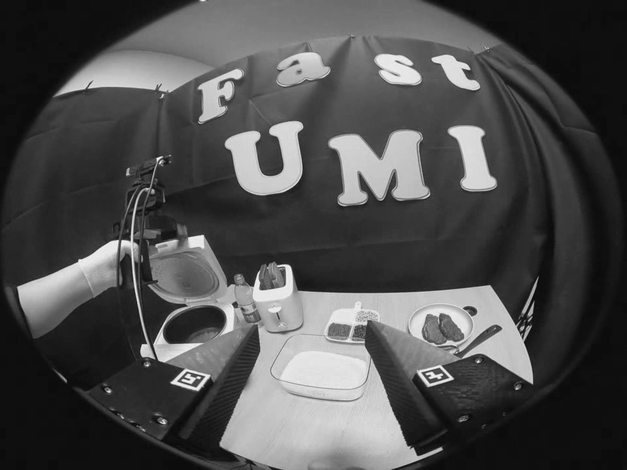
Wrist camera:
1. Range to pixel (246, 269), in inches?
35.5
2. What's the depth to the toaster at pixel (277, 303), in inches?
20.9
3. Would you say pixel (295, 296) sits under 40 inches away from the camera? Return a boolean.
true
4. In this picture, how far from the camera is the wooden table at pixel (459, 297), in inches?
22.5
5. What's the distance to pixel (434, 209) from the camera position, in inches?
26.2
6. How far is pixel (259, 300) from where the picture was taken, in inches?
20.8
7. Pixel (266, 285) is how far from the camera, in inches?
22.7
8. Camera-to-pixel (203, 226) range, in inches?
34.5
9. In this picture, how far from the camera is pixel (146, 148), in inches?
30.0
